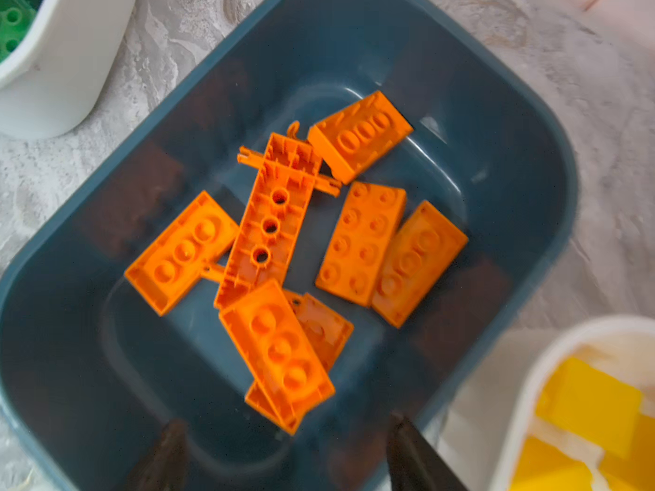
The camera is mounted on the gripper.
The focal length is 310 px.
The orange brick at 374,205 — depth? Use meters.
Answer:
0.178 meters
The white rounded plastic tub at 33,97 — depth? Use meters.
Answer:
0.162 meters
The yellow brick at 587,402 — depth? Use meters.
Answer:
0.154 meters
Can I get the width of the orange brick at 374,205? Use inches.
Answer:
1.2 inches
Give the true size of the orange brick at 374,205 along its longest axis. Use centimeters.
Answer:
6.4 centimeters
